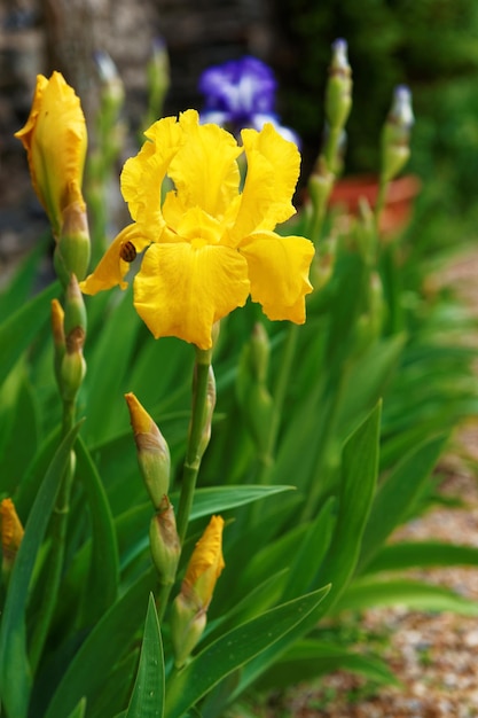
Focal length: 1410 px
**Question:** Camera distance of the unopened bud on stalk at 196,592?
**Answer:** 692 millimeters.

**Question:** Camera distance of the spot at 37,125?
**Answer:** 699 millimeters.

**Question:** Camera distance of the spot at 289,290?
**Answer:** 622 millimeters.

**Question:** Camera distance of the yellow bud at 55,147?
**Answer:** 697 millimeters.

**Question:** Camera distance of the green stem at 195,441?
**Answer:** 665 millimeters.

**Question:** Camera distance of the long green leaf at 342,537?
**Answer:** 793 millimeters.

